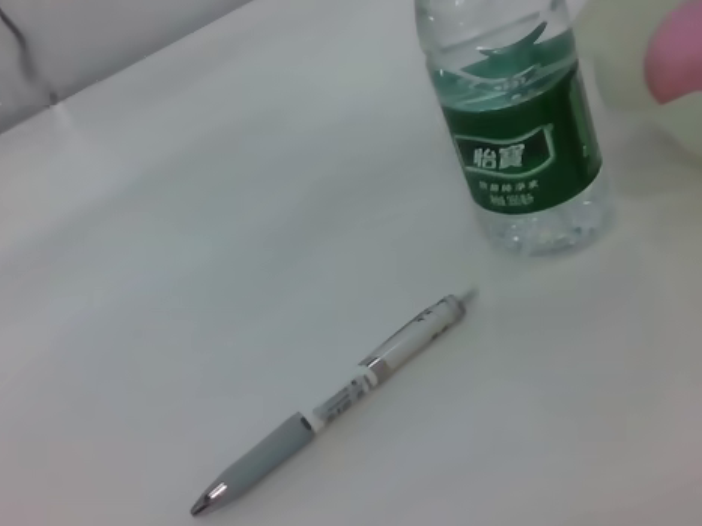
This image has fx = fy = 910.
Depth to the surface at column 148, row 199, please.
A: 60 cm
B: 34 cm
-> A
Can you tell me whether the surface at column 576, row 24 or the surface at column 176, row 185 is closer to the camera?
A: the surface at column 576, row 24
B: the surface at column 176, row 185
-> A
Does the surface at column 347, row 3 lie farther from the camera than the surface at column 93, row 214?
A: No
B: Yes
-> B
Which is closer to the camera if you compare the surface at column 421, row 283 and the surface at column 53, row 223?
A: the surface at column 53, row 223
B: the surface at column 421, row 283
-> B
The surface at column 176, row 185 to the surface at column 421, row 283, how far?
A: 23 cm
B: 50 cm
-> A
